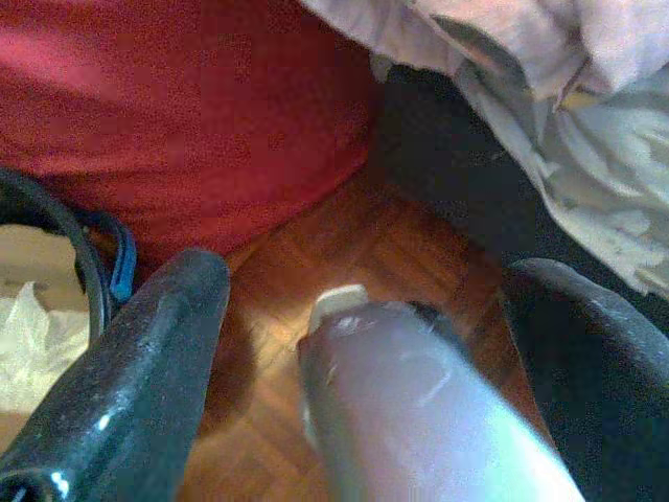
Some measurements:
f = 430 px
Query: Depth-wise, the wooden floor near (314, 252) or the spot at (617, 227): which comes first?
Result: spot at (617, 227)
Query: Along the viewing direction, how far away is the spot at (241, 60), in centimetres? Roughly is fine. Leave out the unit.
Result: 34
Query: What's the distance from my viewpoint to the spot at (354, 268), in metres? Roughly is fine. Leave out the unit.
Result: 0.58
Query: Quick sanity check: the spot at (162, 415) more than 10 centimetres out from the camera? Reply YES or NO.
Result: NO
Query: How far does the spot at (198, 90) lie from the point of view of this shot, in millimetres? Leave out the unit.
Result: 337
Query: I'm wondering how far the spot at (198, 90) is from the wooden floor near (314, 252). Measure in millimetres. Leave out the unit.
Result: 298
